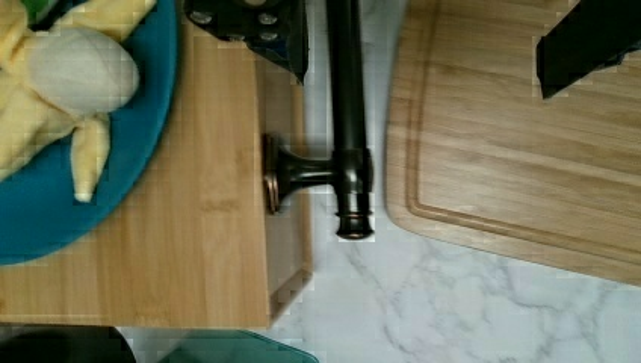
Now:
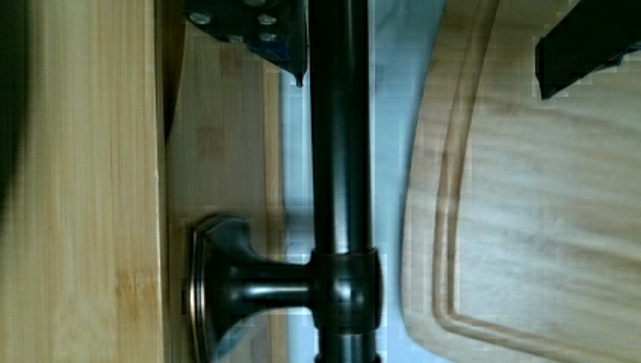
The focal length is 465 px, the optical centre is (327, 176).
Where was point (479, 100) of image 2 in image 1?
[432, 65]
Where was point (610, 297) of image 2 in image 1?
[515, 187]
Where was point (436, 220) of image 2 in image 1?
[406, 144]
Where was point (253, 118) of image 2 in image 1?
[286, 79]
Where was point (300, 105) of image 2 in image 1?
[314, 72]
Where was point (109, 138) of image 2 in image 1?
[229, 80]
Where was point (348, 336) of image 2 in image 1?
[353, 194]
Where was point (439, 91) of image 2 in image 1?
[405, 58]
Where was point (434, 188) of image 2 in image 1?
[405, 123]
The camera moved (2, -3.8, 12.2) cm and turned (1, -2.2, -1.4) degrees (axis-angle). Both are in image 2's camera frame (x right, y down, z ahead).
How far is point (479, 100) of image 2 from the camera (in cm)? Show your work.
In image 1: (432, 65)
Lens distortion: small
Without the rotation = (432, 65) rotated by (-1, 2.2, 1.4) degrees = (453, 75)
Disparity in x = 453 - 479 = -26 px
Pixels from centre = 453 - 327 = 126 px
Depth = (focal length * move right - pixels from centre * move ahead) / disparity = (465 * 2 - 126 * 12.2) / (-26) = (930 - 1537.2) / (-26) = -607.2 / (-26) = 23.4 cm
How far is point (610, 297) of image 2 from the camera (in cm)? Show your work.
In image 1: (515, 187)
Lens distortion: small
Without the rotation = (515, 187) rotated by (-1, 2.2, 1.4) degrees = (536, 200)
Disparity in y = 200 - 297 = -97 px
Pixels from centre = 200 - 176 = 24 px
Depth = (focal length * move down - pixels from centre * move ahead) / disparity = (465 * (-3.8) - 24 * 12.2) / (-97) = (-1767 - 292.8) / (-97) = -2059.8 / (-97) = 21.2 cm
